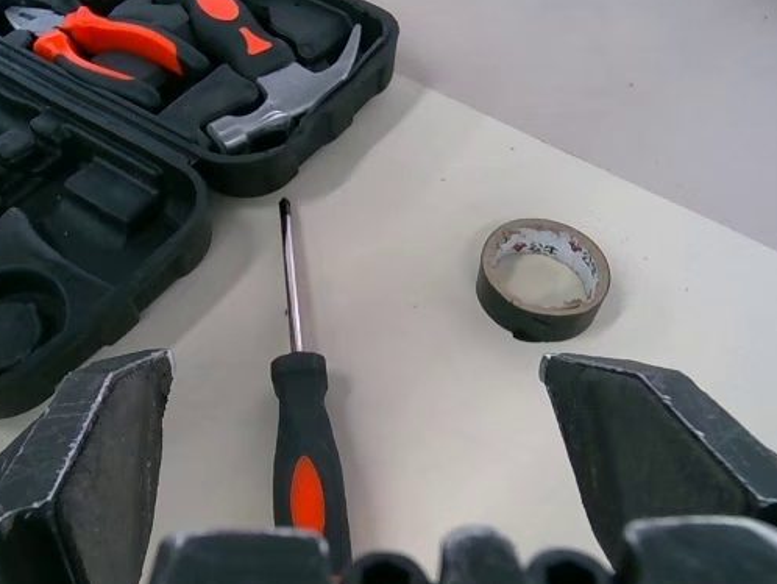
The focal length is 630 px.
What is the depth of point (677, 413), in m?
0.07
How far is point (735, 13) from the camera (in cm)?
36.7
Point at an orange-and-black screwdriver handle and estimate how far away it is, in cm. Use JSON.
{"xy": [311, 500], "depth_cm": 19.7}
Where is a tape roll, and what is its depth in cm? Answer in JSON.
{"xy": [535, 324], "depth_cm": 24.5}
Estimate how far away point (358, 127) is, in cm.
33.0
